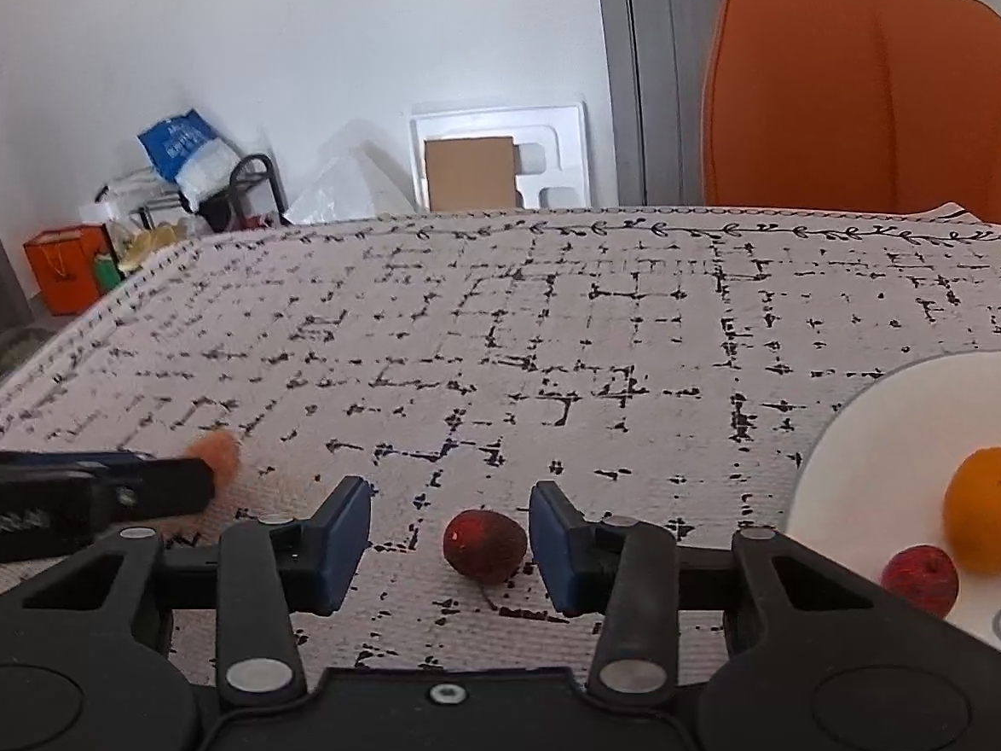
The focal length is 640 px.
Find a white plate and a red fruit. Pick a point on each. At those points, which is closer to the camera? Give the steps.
White plate: at (872, 483), depth: about 15.5 cm
Red fruit: at (483, 544), depth: about 17.7 cm
Comparison: 15.5 < 17.7
Answer: white plate
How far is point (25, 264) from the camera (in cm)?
227.8
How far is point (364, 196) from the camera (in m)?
1.575
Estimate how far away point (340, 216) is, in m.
1.599
